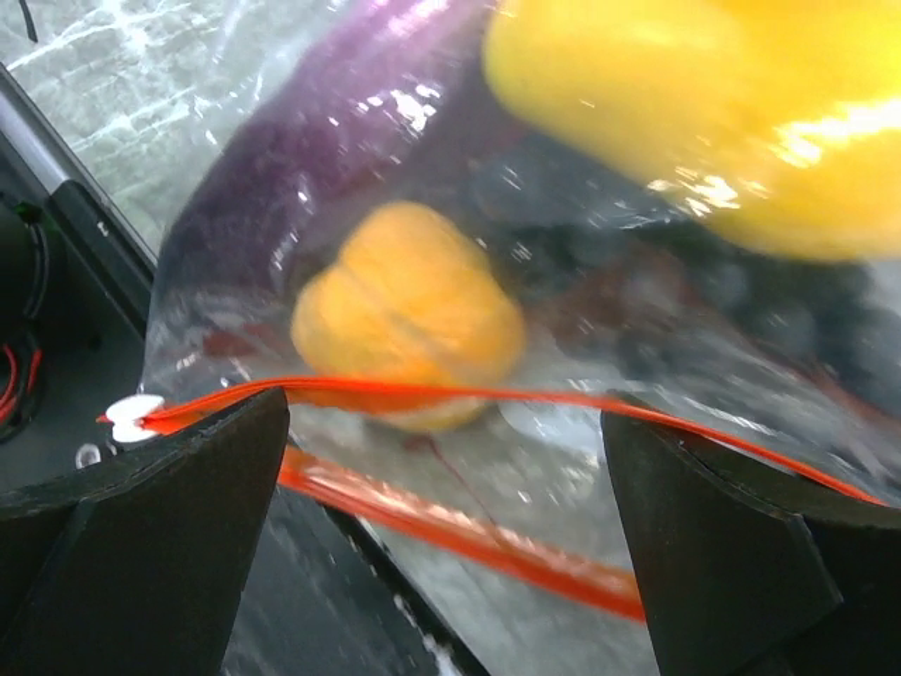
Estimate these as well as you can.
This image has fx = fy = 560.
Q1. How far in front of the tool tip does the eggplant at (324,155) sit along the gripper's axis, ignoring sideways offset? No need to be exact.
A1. The eggplant at (324,155): 4 in.

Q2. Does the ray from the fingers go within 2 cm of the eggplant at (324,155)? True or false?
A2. False

